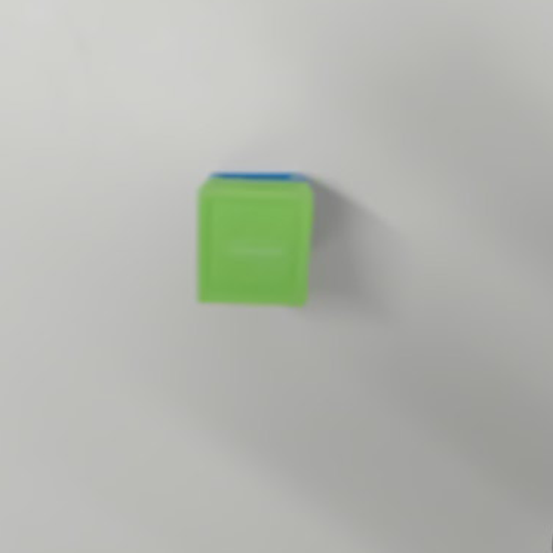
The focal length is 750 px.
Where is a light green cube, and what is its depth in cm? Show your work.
Location: (255, 217)
Opposite edges: (200, 237), (311, 240)
Apparent span = √((311 − 200)² + (240 − 237)²) = 111 px
Physical span ≈ 5.3 cm
Depth = focal length × physical span ÷ apparent span = 750 × 5.3 ÷ 111 = 35.8 cm
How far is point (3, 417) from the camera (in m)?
0.497
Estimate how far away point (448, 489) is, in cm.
51.2
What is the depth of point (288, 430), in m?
0.500
